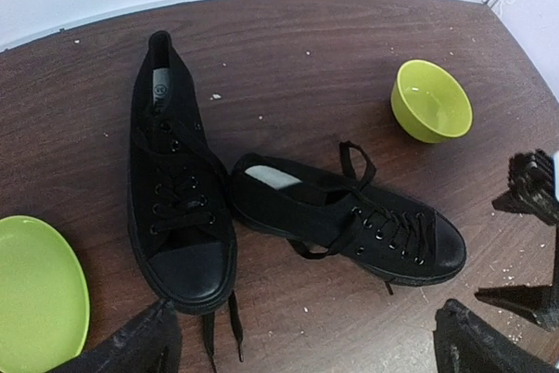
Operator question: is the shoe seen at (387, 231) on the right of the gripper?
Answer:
Yes
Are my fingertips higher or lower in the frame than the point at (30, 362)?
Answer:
In the frame, the fingertips appear higher than the point at (30, 362).
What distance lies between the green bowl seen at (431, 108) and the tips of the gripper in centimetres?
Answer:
The green bowl seen at (431, 108) is 36.6 cm away.
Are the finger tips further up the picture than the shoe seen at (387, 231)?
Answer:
No.
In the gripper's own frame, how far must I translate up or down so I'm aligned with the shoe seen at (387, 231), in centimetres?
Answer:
The TCP, moving up or down in the gripper's frame to center on the shoe seen at (387, 231), needs to go 7.7 cm down.
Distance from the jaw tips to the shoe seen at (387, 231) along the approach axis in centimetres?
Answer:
Roughly 14.9 cm ahead of the tips.
